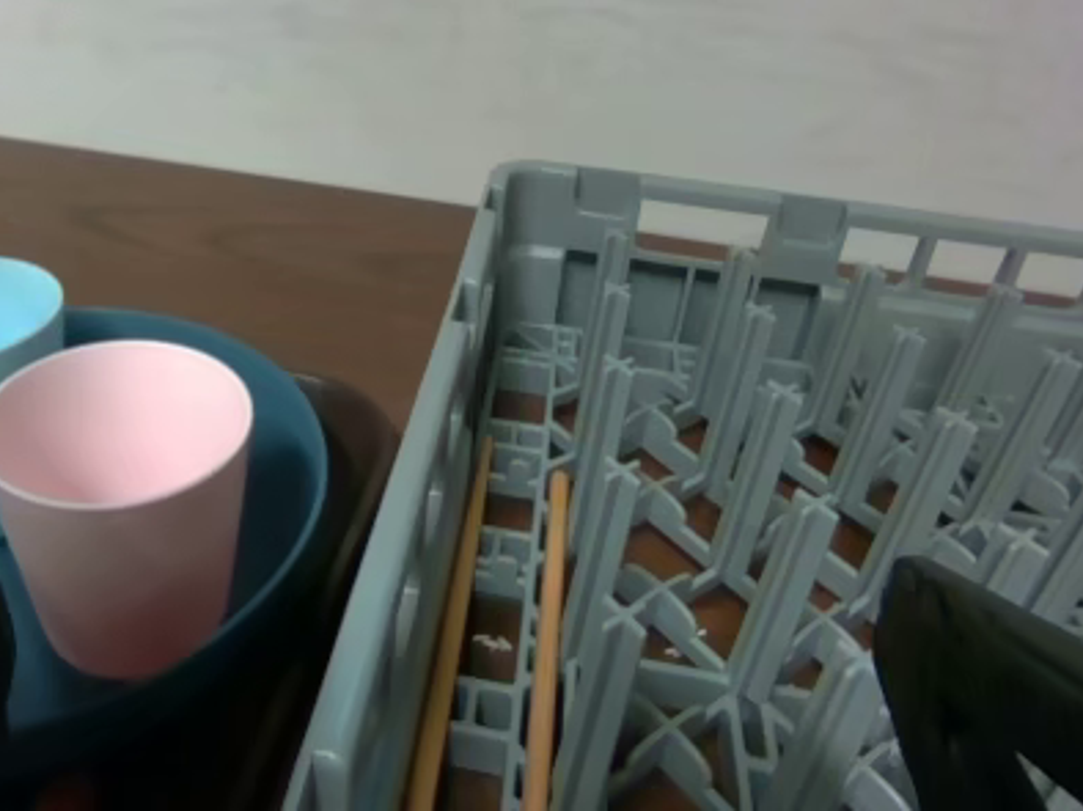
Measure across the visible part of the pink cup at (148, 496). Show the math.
Actual size ≈ 6.8 cm
Edges: (15, 549), (245, 459)
Apparent size = √((245 - 15)² + (549 - 459)²) = 247 px
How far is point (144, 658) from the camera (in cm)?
27.2
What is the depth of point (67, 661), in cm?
27.9
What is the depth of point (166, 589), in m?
0.26
